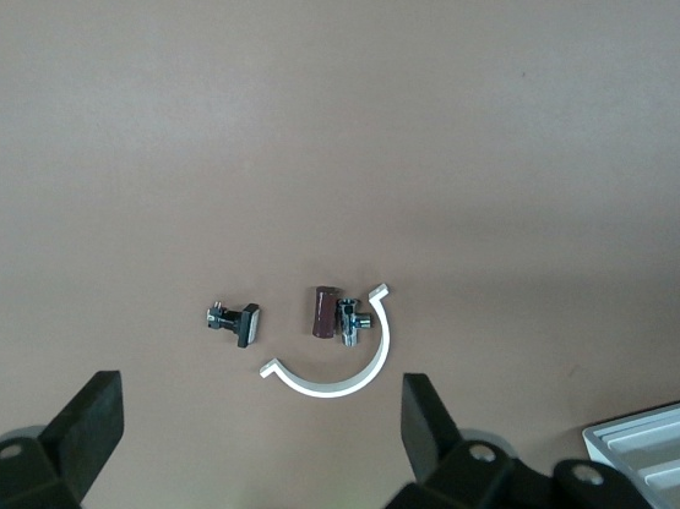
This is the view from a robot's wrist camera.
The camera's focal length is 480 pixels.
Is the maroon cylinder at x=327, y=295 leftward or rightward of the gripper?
right
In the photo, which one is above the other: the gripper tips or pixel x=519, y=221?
pixel x=519, y=221
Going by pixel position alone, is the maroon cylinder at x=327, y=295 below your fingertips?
no
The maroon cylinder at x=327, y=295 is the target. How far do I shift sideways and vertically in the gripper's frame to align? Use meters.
right by 0.054 and down by 0.069
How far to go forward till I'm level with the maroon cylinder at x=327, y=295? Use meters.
0.425
